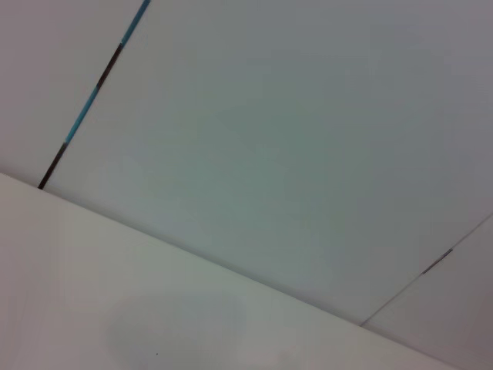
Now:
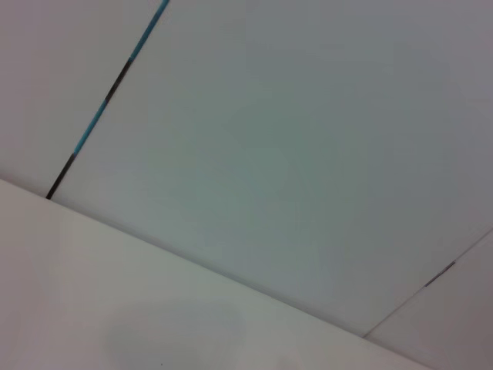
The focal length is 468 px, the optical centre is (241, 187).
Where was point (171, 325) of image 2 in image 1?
[166, 315]
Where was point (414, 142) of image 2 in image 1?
[411, 129]
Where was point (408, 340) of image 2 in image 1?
[406, 328]
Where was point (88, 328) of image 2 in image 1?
[82, 319]
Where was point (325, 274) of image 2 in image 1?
[322, 263]
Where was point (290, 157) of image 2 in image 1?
[285, 145]
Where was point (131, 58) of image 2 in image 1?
[122, 43]
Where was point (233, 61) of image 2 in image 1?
[226, 46]
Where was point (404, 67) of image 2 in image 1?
[401, 51]
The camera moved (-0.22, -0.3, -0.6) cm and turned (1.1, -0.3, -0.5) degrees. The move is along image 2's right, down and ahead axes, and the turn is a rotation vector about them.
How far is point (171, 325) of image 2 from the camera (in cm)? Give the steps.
In image 1: (166, 315)
Lens distortion: small
Corrected for the turn = (166, 315) rotated by (-1.1, 0.3, 0.5) degrees = (167, 324)
Disparity in x = 167 - 171 = -4 px, too small to triangulate
Estimated depth: about 41.7 cm
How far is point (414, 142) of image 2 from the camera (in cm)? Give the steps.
In image 1: (411, 129)
Lens distortion: small
Corrected for the turn = (411, 129) rotated by (-1.1, 0.3, 0.5) degrees = (414, 139)
Disparity in y = 139 - 142 = -3 px, too small to triangulate
Estimated depth: about 46.3 cm
